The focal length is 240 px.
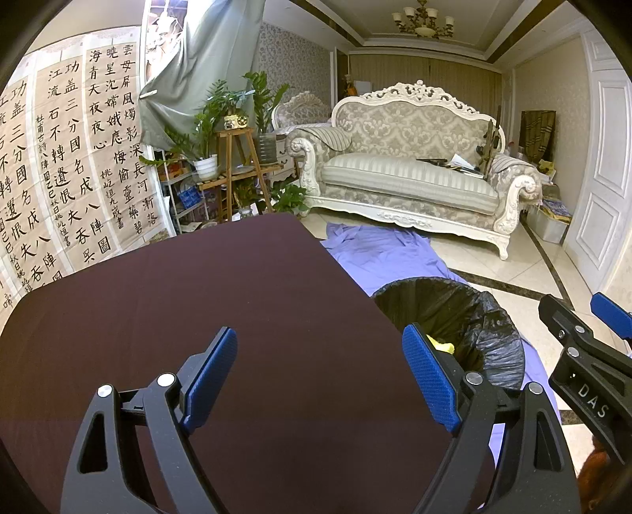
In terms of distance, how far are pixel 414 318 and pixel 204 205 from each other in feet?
5.446

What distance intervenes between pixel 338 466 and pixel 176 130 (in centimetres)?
151.2

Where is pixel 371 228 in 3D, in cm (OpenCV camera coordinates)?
(37.7, -27.5, 171.0)

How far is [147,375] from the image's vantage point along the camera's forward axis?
0.173 m

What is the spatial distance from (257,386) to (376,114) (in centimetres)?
227.2

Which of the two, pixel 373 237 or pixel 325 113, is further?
pixel 325 113

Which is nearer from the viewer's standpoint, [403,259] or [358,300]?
[358,300]

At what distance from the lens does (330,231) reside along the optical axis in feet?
5.550

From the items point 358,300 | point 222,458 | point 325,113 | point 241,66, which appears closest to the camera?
point 222,458

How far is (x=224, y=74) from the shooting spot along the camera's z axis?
45.49 inches

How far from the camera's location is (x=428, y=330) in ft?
1.381

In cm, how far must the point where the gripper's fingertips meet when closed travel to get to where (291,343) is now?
9.6

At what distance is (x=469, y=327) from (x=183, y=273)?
474 mm

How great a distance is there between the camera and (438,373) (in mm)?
75

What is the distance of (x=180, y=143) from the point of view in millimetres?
1108

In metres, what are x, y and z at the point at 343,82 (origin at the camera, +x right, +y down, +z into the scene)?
(0.508, -3.864, 4.004)

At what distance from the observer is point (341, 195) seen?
170.8cm

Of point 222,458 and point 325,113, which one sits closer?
point 222,458

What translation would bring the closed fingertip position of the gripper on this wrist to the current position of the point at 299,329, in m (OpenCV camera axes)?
(-0.019, 0.027, 0.098)

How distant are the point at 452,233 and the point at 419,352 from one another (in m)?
1.830

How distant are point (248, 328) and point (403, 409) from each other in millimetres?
163

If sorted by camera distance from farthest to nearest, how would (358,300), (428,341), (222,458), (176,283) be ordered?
1. (176,283)
2. (358,300)
3. (222,458)
4. (428,341)

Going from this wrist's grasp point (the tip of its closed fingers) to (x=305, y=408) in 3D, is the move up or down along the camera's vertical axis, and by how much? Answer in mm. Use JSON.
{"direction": "down", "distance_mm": 74}

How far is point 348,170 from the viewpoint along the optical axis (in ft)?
5.146

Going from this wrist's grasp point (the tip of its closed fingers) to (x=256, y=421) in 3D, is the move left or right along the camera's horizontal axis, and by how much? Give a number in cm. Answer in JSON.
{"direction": "left", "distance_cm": 4.7}

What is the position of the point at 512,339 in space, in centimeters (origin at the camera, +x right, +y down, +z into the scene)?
(30.1, 11.3, 27.6)

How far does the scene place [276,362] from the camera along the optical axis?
0.198 meters
